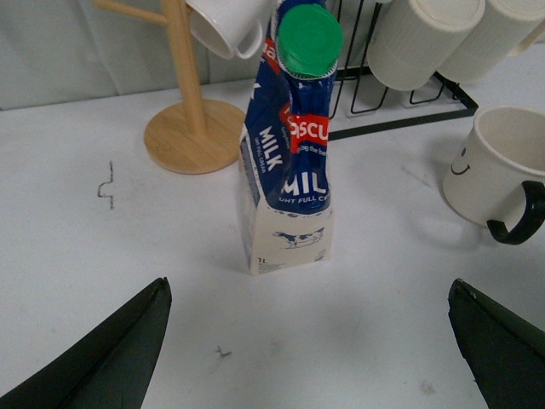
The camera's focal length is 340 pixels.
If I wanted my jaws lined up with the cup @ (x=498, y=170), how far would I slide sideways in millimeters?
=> right: 182 mm
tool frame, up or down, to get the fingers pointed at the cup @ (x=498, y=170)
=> down
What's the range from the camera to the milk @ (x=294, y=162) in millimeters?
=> 188 mm
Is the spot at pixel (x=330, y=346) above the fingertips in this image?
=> no
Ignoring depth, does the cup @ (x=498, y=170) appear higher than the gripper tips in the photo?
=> yes
